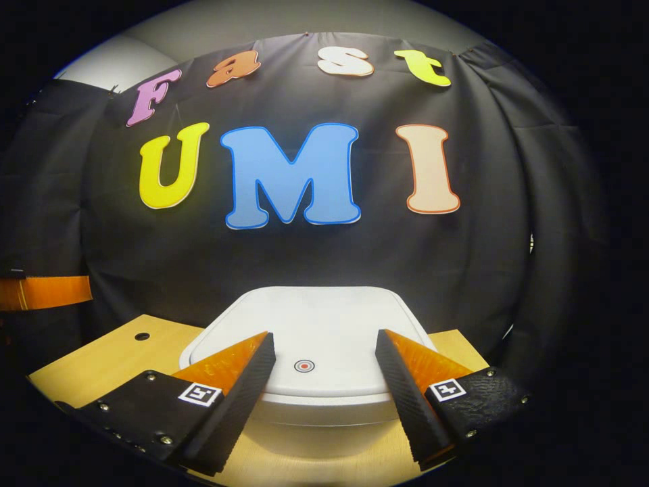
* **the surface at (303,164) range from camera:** 469 mm
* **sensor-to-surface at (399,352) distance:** 114 mm
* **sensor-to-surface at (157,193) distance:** 478 mm
